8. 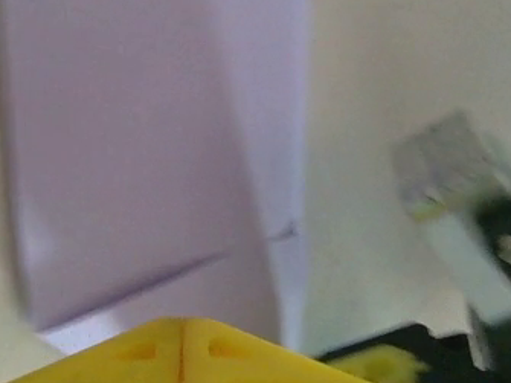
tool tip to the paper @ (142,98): 2.9 inches
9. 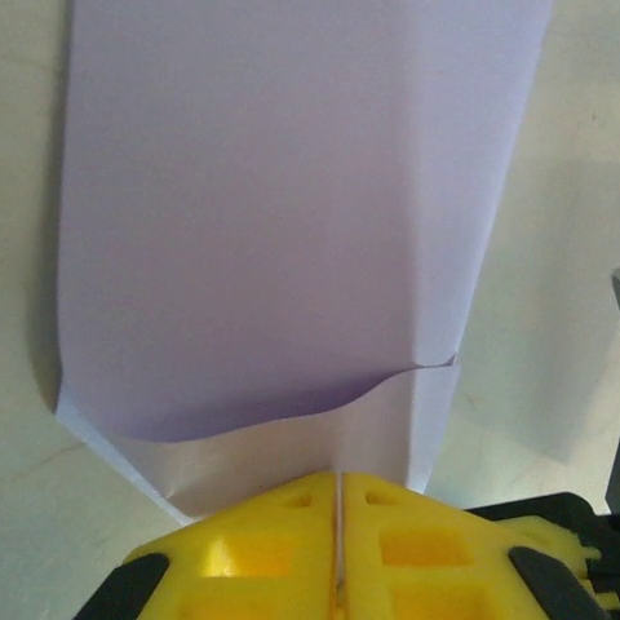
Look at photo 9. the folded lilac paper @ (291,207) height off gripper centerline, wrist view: 2.0 inches up
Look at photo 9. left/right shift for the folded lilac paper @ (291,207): 0.3 inches to the left
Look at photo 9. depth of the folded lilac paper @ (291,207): 3.3 inches
